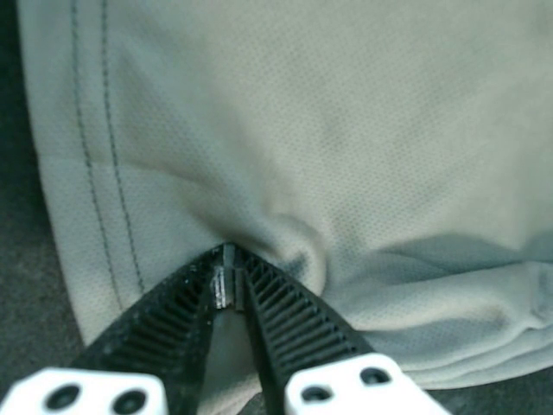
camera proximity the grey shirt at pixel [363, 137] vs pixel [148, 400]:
pixel [148, 400]
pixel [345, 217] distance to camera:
133mm
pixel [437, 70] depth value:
131mm
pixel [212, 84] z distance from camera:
116mm
